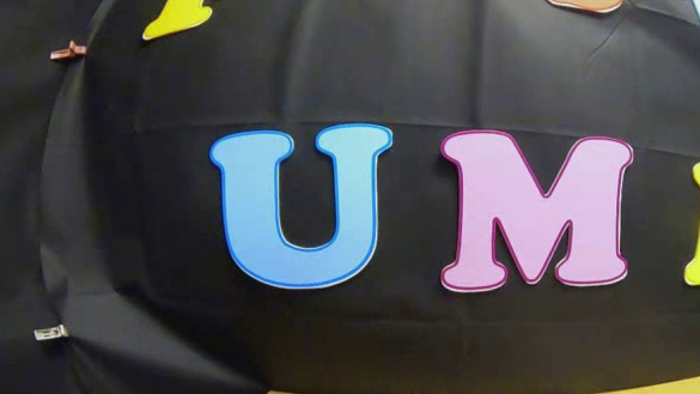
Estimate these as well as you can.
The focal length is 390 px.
Camera-to-point at (x=462, y=132) range? -> About 57.2 cm from the camera.
what depth is the point at (x=205, y=36) at -> The point at (x=205, y=36) sits about 63.7 cm away.
Please tell me the depth of the point at (x=643, y=386) as seen from the camera. -> Its depth is about 53.6 cm.
